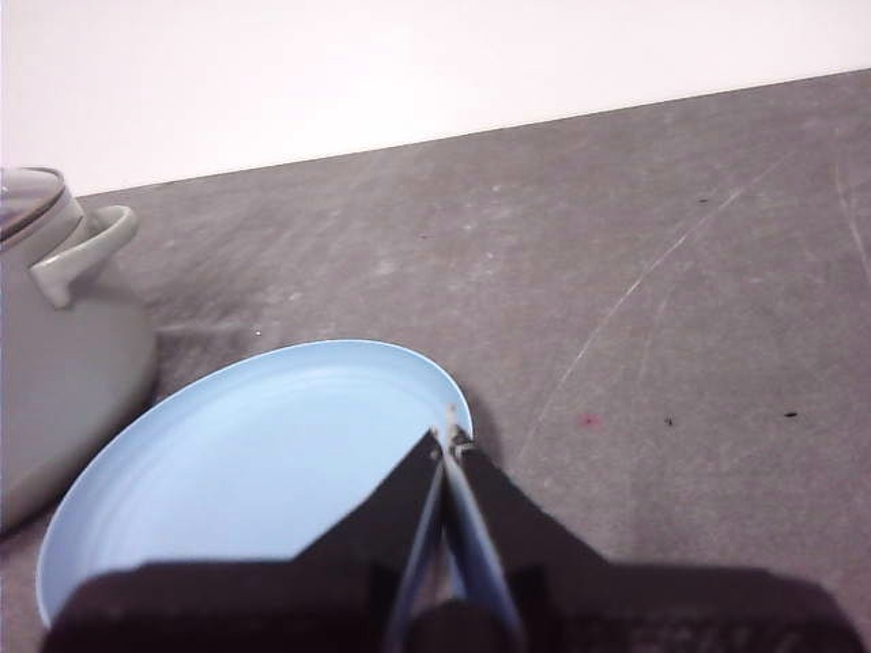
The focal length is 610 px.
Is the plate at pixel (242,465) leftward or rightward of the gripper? Left.
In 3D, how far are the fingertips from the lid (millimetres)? 347 mm.
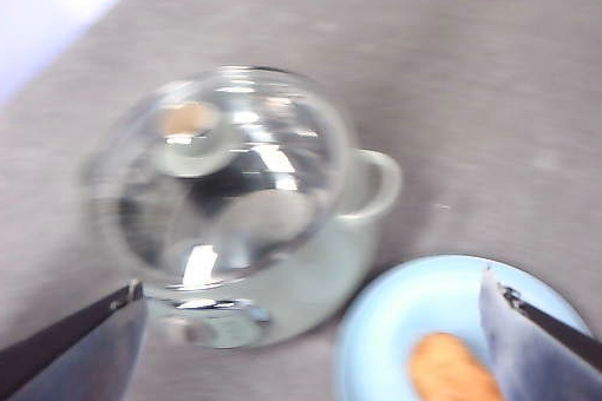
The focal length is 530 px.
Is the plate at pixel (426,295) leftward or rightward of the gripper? Right.
